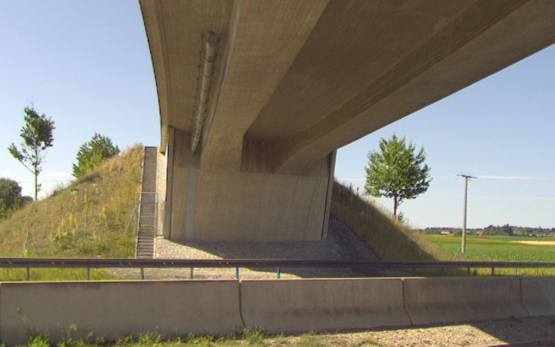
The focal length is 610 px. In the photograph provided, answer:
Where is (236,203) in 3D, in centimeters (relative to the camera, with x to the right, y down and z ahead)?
(-225, 154, 3308)

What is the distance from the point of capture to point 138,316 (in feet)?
25.8

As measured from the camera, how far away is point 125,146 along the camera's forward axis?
1523 inches

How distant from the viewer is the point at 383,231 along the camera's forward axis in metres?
40.5

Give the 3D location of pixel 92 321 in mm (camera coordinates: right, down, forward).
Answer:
(-2353, 1800, 7459)

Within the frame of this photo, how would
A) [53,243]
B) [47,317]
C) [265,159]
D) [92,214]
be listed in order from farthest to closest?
[265,159] → [92,214] → [53,243] → [47,317]

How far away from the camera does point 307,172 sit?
35666 mm

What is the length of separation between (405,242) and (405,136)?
789 centimetres

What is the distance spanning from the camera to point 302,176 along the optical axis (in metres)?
35.5

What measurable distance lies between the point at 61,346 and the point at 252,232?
27.6 metres

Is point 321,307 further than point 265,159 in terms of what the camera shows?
No

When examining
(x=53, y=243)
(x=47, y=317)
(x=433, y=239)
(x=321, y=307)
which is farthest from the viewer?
(x=433, y=239)

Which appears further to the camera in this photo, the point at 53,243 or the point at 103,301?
the point at 53,243

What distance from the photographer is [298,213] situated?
36.0m

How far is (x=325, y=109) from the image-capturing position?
25.6m

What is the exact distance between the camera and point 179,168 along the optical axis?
30.5 meters

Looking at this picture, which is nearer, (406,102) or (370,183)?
(406,102)

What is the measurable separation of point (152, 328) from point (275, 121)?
21747mm

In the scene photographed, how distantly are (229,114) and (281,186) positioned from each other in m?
13.1

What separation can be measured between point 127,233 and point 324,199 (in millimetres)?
12407

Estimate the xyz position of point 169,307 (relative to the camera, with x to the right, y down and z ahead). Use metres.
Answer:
(-1.49, 1.76, 8.20)

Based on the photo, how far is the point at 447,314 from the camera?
11.6m

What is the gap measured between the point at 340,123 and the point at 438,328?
1466 cm
